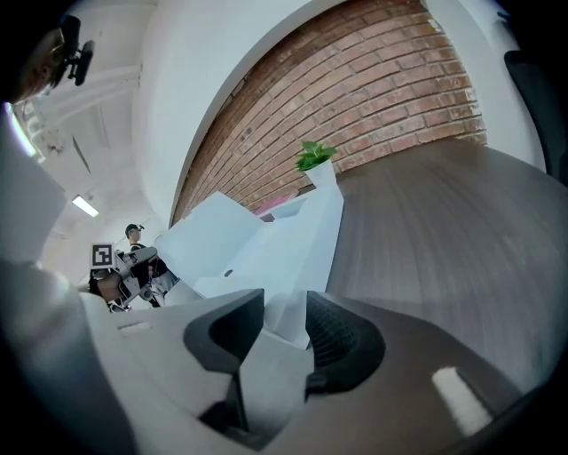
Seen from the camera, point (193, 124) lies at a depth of 60.5cm.
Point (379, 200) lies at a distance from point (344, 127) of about 41.2cm.
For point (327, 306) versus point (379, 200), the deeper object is point (379, 200).
